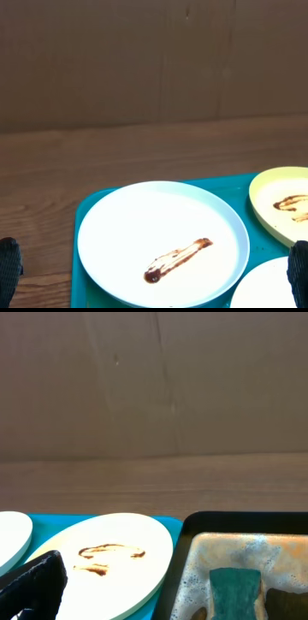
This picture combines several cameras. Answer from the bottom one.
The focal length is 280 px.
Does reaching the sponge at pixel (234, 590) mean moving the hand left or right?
right

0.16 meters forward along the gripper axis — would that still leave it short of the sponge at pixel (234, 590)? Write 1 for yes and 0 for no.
0

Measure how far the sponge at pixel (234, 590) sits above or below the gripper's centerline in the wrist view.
0.15 meters down

